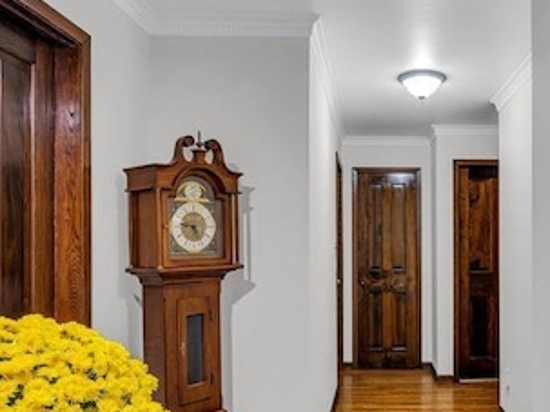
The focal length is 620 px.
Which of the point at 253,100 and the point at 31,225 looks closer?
the point at 31,225

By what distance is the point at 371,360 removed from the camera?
606cm

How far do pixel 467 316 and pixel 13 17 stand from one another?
4.39 meters

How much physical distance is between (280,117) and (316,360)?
1285 millimetres

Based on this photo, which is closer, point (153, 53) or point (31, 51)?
point (31, 51)

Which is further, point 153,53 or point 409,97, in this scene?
point 409,97

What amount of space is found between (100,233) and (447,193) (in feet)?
11.8

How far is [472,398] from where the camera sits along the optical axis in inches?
186

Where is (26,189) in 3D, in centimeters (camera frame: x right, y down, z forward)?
(-82, -5, 232)

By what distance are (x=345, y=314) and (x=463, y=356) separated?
1305 mm

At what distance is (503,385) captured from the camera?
162 inches

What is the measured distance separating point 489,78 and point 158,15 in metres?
2.04

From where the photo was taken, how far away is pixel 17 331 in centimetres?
115

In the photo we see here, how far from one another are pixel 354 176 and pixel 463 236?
1325mm

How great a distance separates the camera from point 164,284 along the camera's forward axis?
8.61ft

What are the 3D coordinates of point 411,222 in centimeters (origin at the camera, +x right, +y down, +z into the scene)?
(138, 16, 610)

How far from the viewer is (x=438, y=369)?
216 inches

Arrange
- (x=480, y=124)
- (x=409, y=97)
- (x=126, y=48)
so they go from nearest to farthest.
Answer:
(x=126, y=48) < (x=409, y=97) < (x=480, y=124)

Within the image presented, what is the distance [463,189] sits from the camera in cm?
542

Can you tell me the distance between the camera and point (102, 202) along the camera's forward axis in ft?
8.67

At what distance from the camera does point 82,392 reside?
1007 millimetres

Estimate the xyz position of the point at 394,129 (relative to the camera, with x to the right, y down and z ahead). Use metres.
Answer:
(1.14, -0.72, 5.78)

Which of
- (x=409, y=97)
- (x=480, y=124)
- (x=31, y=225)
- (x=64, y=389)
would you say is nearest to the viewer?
(x=64, y=389)
